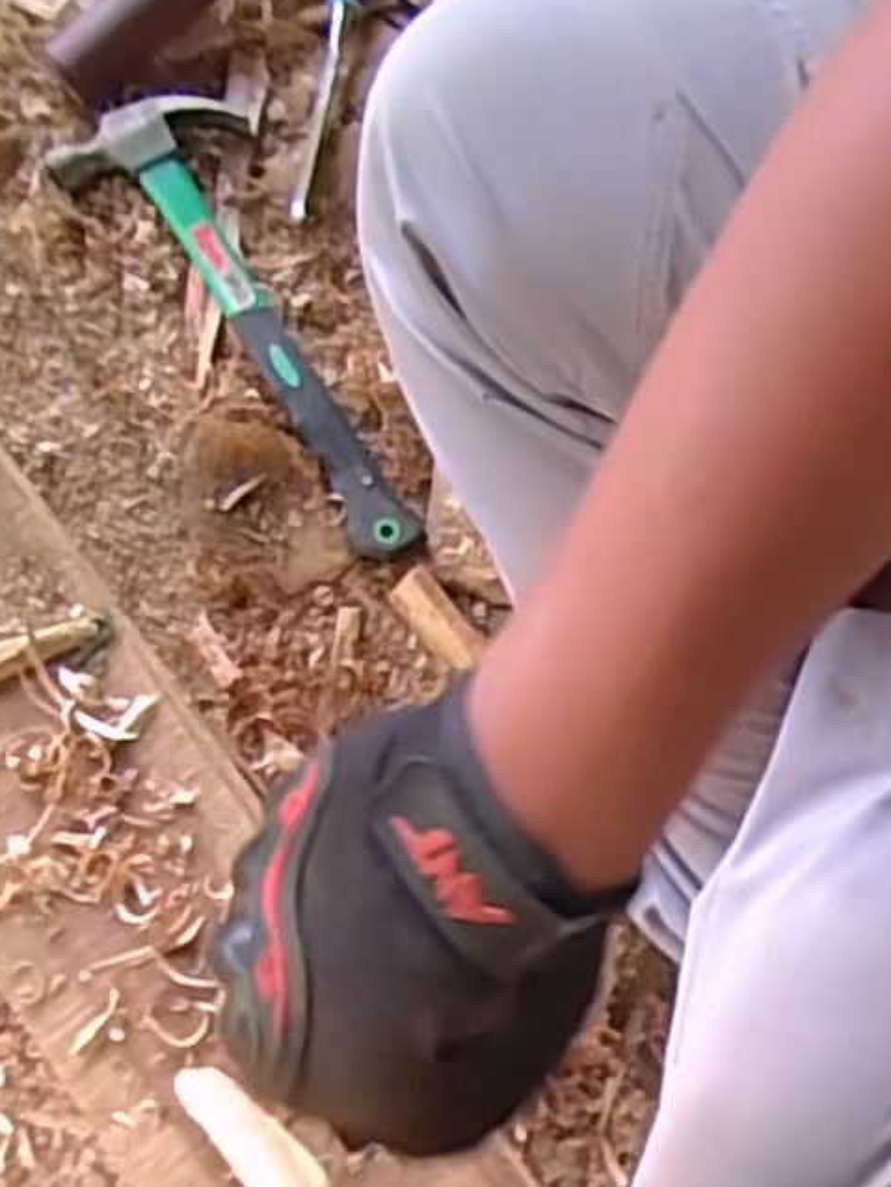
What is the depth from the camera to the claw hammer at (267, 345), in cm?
59.9
